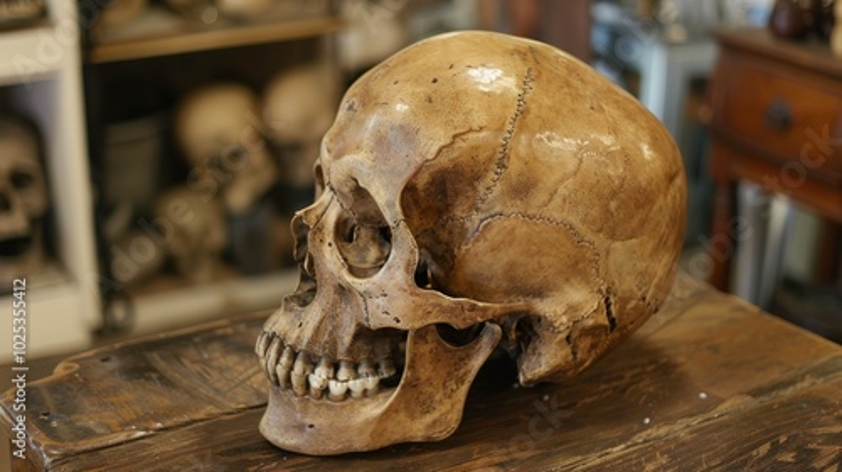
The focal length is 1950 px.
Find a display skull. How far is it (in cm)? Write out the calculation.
Position in the image: (465, 241)
Edge pixels: (263, 434), (623, 93)
Apparent size = √((623 - 263)² + (434 - 93)²) = 496 px
Physical size ≈ 21.0 cm
Depth = focal length · physical size / apparent size = 1950 · 21.0 / 496 = 82.6 cm
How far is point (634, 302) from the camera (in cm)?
84.9
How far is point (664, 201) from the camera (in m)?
0.85
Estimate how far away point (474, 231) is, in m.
0.82
